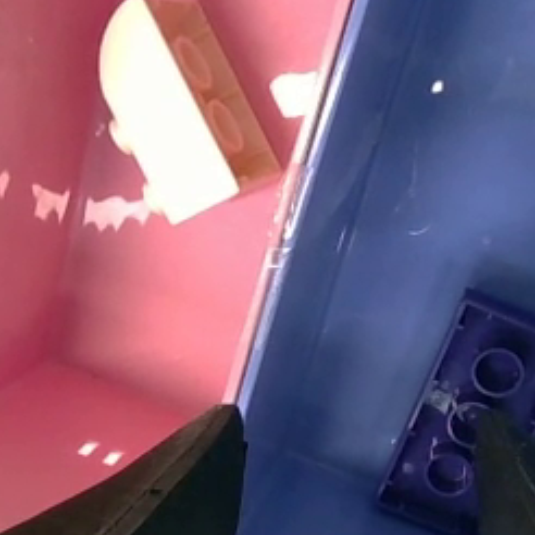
Of the beige lego at (183,116) or the dark blue lego at (512,362), which one would someone be wrong to call the one on the left in this photo? the dark blue lego
If the beige lego at (183,116) slides left in the image, does the sideways gap between it and the dark blue lego at (512,362) get smaller? no
In image coordinates where y increases downward, which object has the bigger y value: the beige lego at (183,116) or the dark blue lego at (512,362)? the dark blue lego
